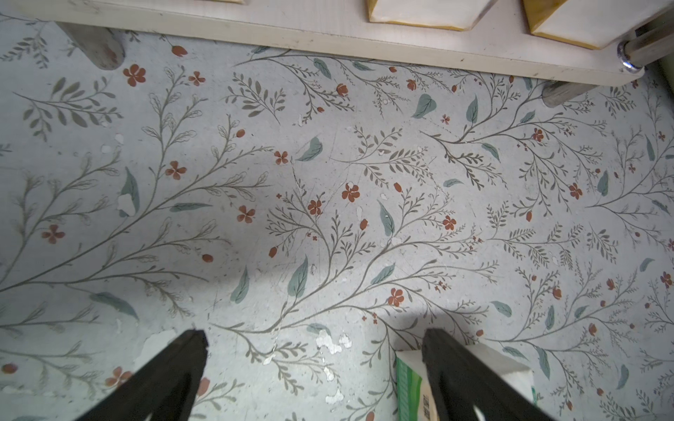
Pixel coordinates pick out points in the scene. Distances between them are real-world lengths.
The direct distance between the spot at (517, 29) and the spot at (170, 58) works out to 28 cm.
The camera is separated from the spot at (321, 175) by 21 cm.
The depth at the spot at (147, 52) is 19 cm.
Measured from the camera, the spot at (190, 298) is 17 cm away.
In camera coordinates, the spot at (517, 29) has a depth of 19 cm.
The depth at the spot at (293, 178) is 20 cm.
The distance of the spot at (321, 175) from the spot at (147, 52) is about 17 cm.
